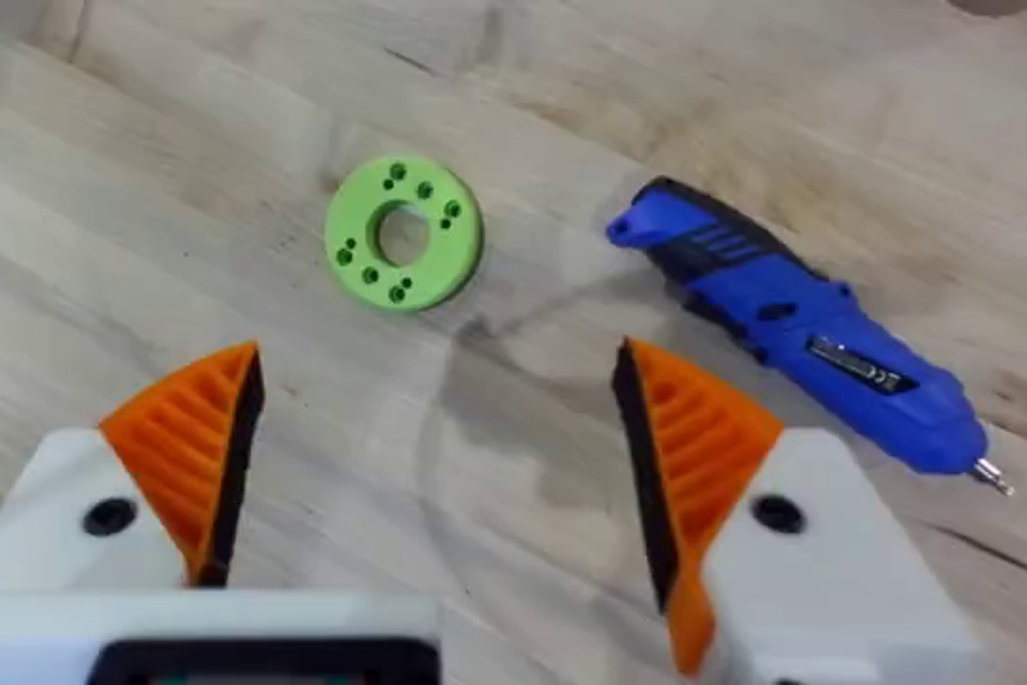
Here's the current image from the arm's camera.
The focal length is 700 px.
(1) longest dimension the blue screwdriver
A rough figure will do.
Solution: 0.20 metres
(2) check: width of the blue screwdriver < 0.11 metres? Return a boolean.
Solution: true
